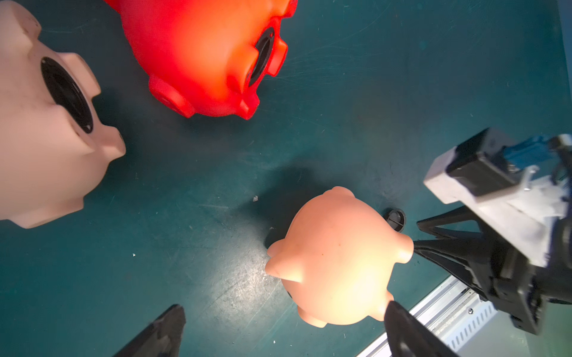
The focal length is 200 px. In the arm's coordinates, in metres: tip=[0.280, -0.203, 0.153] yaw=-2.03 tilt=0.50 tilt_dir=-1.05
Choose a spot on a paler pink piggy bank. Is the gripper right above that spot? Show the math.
Paler pink piggy bank: at (58, 146)
Going straight down, the gripper lands at: (248, 224)
Gap right in the picture ~ -0.112 m
Gap up in the picture ~ 0.069 m
Picture right, in the arm's axes = (cos(yaw), sin(yaw)) = (cos(-2.03), sin(-2.03)) = (-0.443, -0.896)
Picture up, in the arm's axes = (-sin(yaw), cos(yaw)) = (0.896, -0.443)
Move = gap right * picture right + gap up * picture up = -0.112 * (-0.443, -0.896) + 0.069 * (0.896, -0.443) = (0.111, 0.070) m
Goal = tip + move = (0.280, -0.203) + (0.111, 0.070) = (0.391, -0.133) m
Length of the move = sqrt(0.111**2 + 0.070**2) = 0.131 m
Lined up (within 0.02 m)? 0.131 >= 0.02, so no
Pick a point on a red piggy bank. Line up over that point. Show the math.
Red piggy bank: at (207, 47)
Going straight down, the gripper lands at: (248, 224)
Gap right in the picture ~ -0.034 m
Gap up in the picture ~ 0.125 m
Picture right, in the arm's axes = (cos(yaw), sin(yaw)) = (cos(-2.03), sin(-2.03)) = (-0.443, -0.896)
Picture up, in the arm's axes = (-sin(yaw), cos(yaw)) = (0.896, -0.443)
Move = gap right * picture right + gap up * picture up = -0.034 * (-0.443, -0.896) + 0.125 * (0.896, -0.443) = (0.127, -0.025) m
Goal = tip + move = (0.280, -0.203) + (0.127, -0.025) = (0.407, -0.228) m
Length of the move = sqrt(0.127**2 + (-0.025)**2) = 0.129 m
Lined up to begin with (within 0.02 m)? 0.129 >= 0.02, so no
